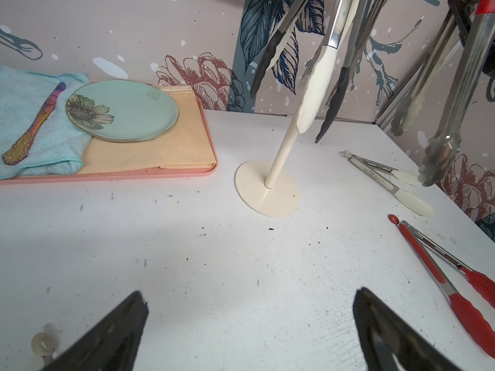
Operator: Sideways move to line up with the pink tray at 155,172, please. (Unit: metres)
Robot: 0.159 to the left
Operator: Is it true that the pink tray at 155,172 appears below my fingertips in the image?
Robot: no
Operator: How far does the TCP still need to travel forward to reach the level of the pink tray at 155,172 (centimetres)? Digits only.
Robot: 27.2
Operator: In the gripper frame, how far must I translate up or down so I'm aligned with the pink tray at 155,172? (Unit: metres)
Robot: 0.064 down
